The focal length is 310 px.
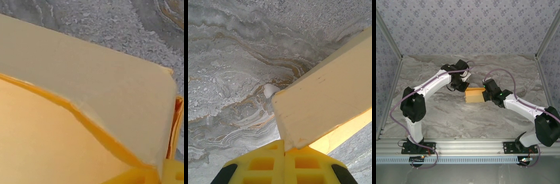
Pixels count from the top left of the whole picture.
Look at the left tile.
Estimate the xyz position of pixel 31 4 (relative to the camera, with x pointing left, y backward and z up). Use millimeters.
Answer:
(40, -219, 60)

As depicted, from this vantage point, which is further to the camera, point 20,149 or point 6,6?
point 6,6

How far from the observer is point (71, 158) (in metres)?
0.09

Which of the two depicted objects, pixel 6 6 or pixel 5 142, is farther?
pixel 6 6

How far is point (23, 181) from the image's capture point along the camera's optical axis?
92mm

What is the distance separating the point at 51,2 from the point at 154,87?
0.15 metres

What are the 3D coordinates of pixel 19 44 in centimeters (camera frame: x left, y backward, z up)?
(2.0, -9.4, 1.4)

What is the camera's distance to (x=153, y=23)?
20.9 cm

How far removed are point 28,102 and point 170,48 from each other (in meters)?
0.14

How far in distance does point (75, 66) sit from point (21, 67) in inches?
0.57

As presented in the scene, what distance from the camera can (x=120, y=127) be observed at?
8.3cm

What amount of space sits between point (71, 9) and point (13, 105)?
0.14 meters

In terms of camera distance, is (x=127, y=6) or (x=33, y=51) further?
(x=127, y=6)

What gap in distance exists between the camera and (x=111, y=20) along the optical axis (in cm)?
21.2

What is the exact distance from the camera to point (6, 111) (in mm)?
91

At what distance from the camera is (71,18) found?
21.5 cm

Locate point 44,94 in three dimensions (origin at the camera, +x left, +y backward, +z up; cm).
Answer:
(1.2, -8.8, 0.0)

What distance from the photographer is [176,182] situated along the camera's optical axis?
0.254ft

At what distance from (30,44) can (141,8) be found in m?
0.14

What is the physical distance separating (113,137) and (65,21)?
0.15 meters

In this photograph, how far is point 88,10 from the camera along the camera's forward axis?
215mm
